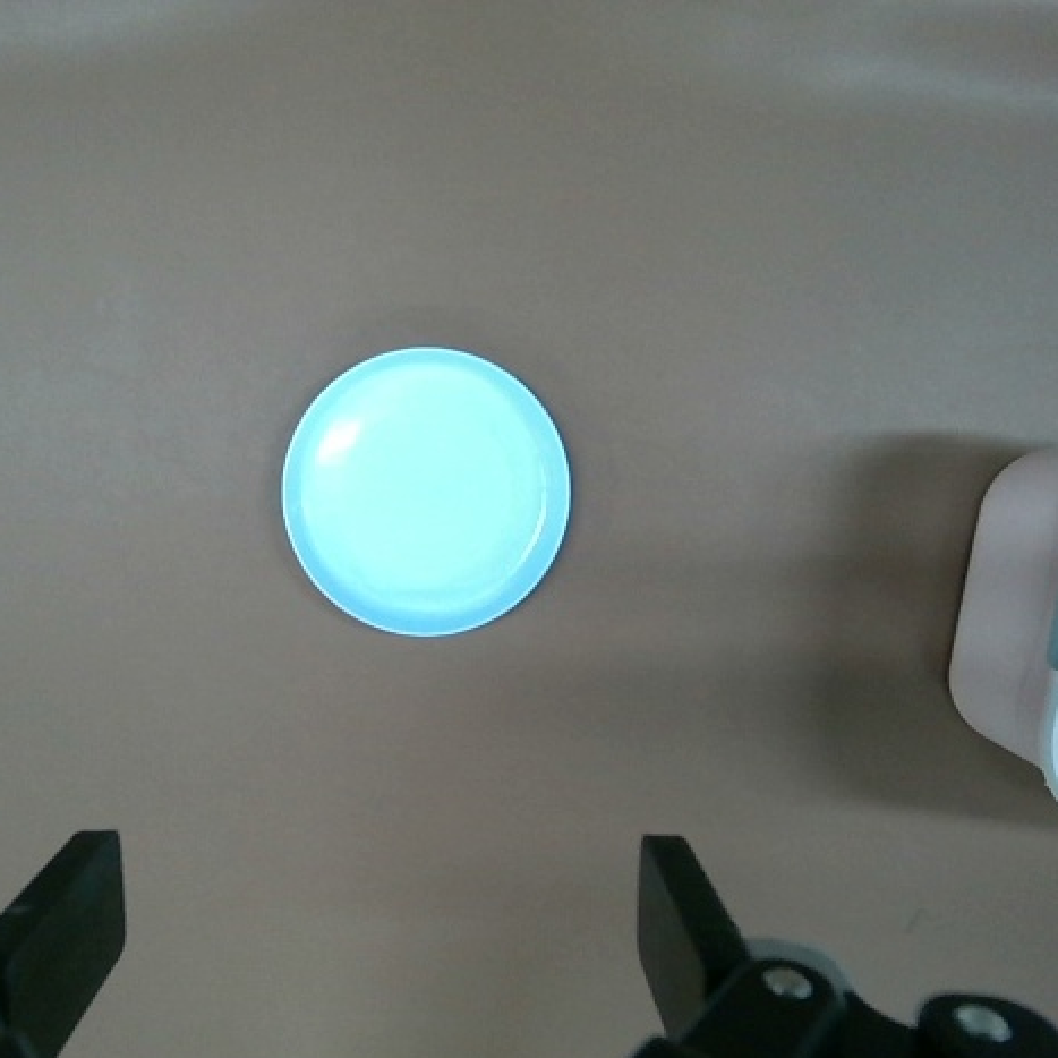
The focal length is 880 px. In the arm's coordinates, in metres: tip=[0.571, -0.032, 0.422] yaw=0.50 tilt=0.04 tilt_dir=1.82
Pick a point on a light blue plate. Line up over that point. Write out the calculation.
Light blue plate: at (424, 474)
Where the gripper would land: (415, 616)
Gap right in the picture ≈ 0.007 m
Gap up in the picture ≈ 0.093 m
Picture right, in the arm's axes = (cos(yaw), sin(yaw)) = (cos(0.50), sin(0.50)) = (0.878, 0.479)
Picture up, in the arm's axes = (-sin(yaw), cos(yaw)) = (-0.479, 0.878)
Move = gap right · picture right + gap up · picture up = 0.007 · (0.878, 0.479) + 0.093 · (-0.479, 0.878) = (-0.038, 0.085) m
Target = tip + move = (0.571, -0.032) + (-0.038, 0.085) = (0.533, 0.053) m
Length of the move = √((-0.038)² + 0.085²) = 0.093 m
Lined up before moving (within 0.02 m)? 0.093 ≥ 0.02, so no
